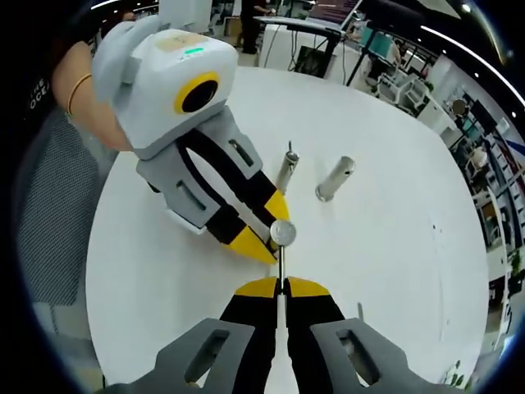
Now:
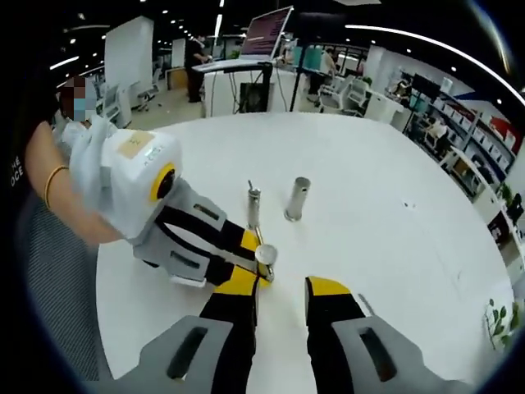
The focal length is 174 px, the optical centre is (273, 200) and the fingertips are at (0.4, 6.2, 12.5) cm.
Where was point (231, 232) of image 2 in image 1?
[260, 187]
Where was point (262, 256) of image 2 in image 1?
[277, 234]
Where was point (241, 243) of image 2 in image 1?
[266, 203]
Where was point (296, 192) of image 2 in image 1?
[337, 171]
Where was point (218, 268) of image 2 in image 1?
[225, 221]
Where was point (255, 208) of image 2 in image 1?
[287, 174]
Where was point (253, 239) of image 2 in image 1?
[281, 204]
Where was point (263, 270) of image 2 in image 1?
[274, 245]
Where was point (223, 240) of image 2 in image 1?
[247, 191]
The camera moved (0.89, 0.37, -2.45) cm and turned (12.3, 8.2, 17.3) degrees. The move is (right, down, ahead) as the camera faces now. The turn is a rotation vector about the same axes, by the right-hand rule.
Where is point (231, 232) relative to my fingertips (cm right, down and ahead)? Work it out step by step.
Same point in image 1: (260, 187)
Lens distortion: too large to triangulate
Estimated depth ≈ 16.2 cm
Right of the camera ≈ -4.0 cm
Down from the camera ≈ 3.1 cm
Offset = (right, down, depth) - fingertips = (-4.0, 3.1, 16.2) - (0.4, 6.2, 12.5) = (-4.4, -3.1, 3.7) cm
Between the fingers? no
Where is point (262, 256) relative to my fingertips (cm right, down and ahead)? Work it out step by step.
Same point in image 1: (277, 234)
Lens distortion: too large to triangulate
Estimated depth ≈ 13.7 cm
Right of the camera ≈ -1.0 cm
Down from the camera ≈ 4.6 cm
Offset = (right, down, depth) - fingertips = (-1.0, 4.6, 13.7) - (0.4, 6.2, 12.5) = (-1.4, -1.6, 1.2) cm
Between the fingers? maybe
